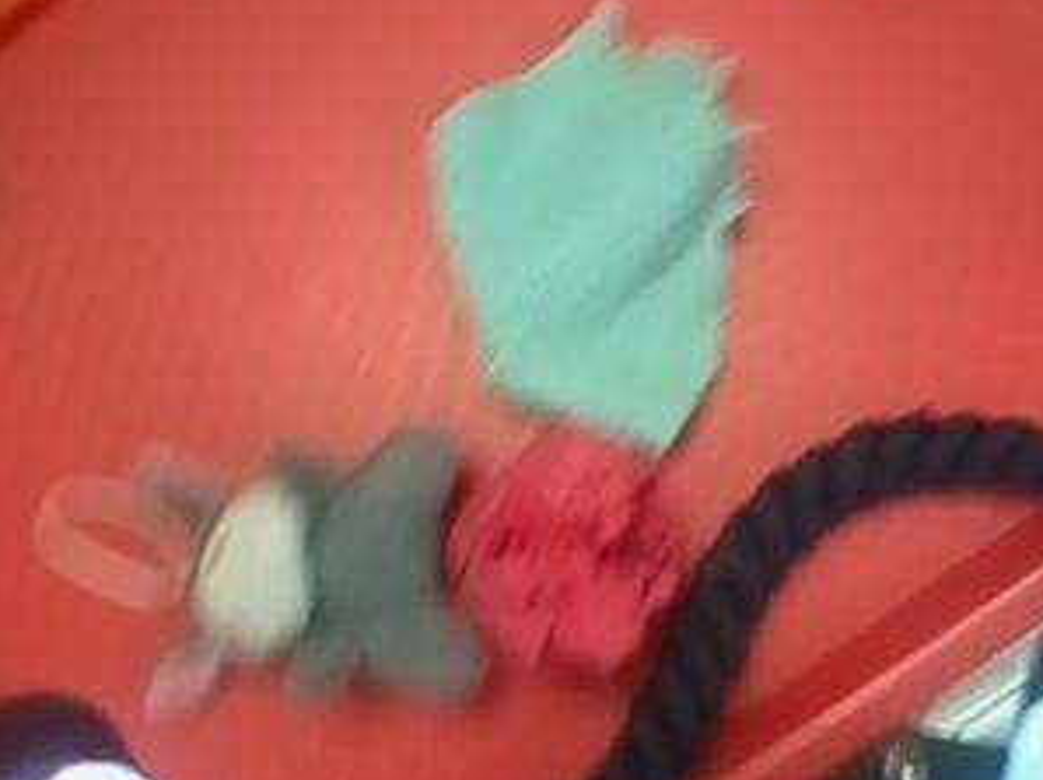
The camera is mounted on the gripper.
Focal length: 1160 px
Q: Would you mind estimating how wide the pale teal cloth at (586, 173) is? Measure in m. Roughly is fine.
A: My estimate is 0.07 m.
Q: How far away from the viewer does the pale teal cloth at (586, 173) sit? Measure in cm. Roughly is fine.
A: 26 cm or so.
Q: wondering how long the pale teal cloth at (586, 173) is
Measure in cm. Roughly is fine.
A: Approximately 10 cm.
